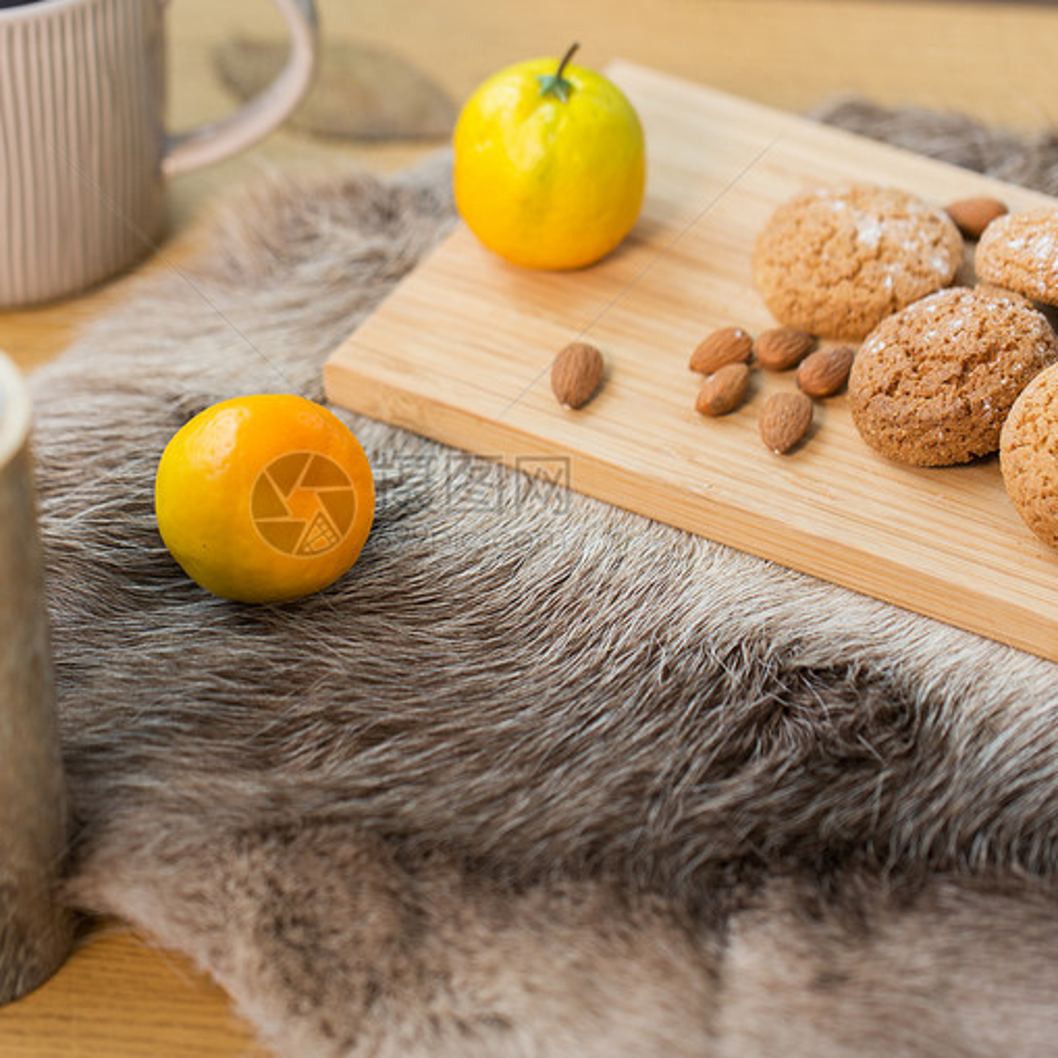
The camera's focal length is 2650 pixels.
Determine the distance from the dried leaf near (346, 90) to the mug handle near (298, 28).
A. 3.4 centimetres B. 10.2 centimetres C. 17.8 centimetres D. 5.9 centimetres
B

Please tell me the depth of the spot at (414, 456) as seen from the camera.
A. 104.5 centimetres B. 72.2 centimetres
B

How far do you reckon the spot at (720, 431) is from the spot at (618, 531)?
A. 1.8 centimetres B. 3.9 centimetres C. 0.8 centimetres
B

Calculate the distance from the spot at (393, 464) to the spot at (414, 456). In centimeters, please.
0.7 centimetres

I'd like the distance from the camera to the mug handle.
A. 76.7 centimetres B. 110.7 centimetres
A

Depth to the dried leaf near (346, 90), please.
A. 86.9 centimetres B. 47.7 centimetres C. 158.3 centimetres D. 26.2 centimetres
A

Tell me how far into the scene the spot at (720, 431) sits, measured from the camera.
A. 42.5 centimetres B. 117.2 centimetres C. 70.6 centimetres
C

What depth does the camera see the spot at (393, 464) at?
A. 111.1 centimetres B. 71.8 centimetres
B

